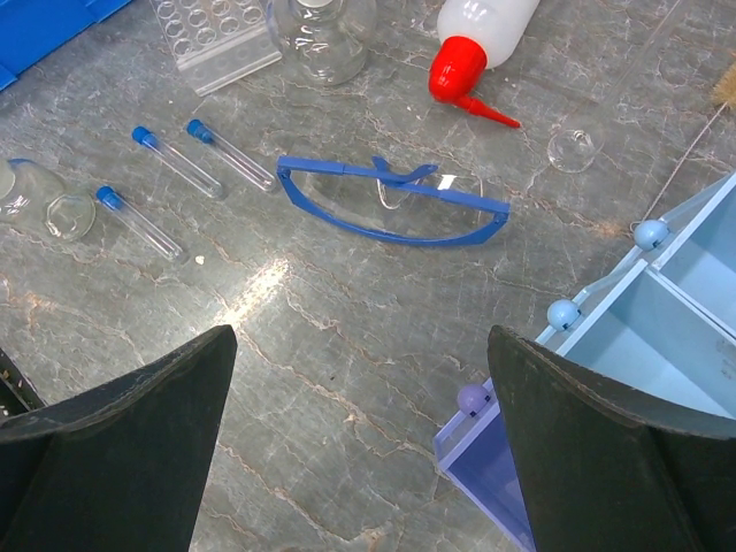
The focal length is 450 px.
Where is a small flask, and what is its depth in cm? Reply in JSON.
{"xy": [323, 37], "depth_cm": 31.1}
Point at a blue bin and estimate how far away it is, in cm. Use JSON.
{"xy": [35, 25], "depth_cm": 34.8}
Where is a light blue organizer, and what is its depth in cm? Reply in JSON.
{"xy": [652, 327], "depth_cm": 27.0}
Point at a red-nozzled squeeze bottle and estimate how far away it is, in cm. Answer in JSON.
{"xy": [478, 31], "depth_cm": 29.9}
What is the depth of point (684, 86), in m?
0.328
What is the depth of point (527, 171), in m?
0.324
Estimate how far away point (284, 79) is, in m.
0.356
